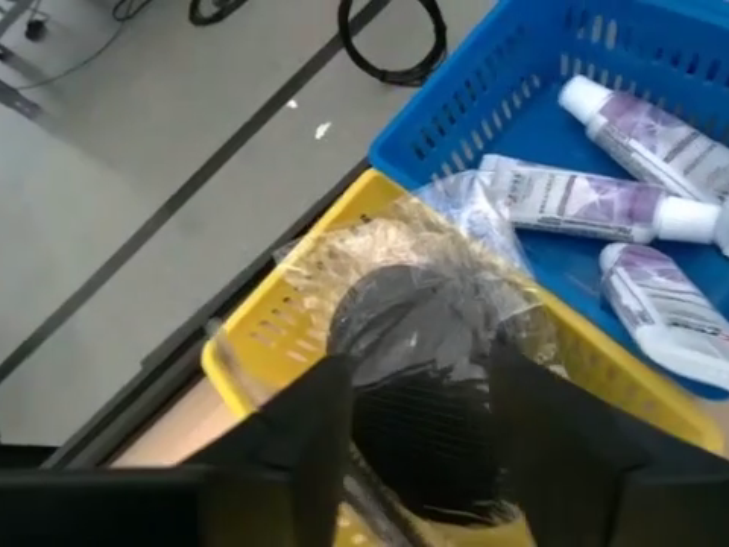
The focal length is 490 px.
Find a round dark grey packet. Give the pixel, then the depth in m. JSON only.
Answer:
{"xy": [416, 353], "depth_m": 0.125}

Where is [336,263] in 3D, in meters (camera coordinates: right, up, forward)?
(-0.011, 0.004, 0.191)

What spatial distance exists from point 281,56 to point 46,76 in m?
1.340

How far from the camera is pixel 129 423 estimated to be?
26.5 cm

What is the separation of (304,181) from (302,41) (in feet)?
1.772

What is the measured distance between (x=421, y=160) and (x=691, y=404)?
0.456ft

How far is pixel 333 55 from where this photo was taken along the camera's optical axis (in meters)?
1.529

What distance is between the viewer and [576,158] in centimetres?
22.2

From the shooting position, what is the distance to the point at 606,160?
8.54 inches

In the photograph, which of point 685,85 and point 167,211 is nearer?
point 685,85

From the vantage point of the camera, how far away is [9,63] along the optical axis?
96.16 inches

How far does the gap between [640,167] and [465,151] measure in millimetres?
75

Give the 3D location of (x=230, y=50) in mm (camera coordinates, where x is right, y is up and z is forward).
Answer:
(-476, 790, 1752)

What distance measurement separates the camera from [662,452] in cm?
6.1

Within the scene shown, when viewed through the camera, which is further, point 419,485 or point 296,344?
point 296,344

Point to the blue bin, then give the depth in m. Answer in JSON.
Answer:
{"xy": [608, 43], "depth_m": 0.201}

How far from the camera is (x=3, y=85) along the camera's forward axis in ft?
6.911

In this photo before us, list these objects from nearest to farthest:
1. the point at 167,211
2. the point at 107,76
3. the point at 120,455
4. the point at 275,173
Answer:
the point at 120,455 < the point at 275,173 < the point at 167,211 < the point at 107,76

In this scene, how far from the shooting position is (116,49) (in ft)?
6.831
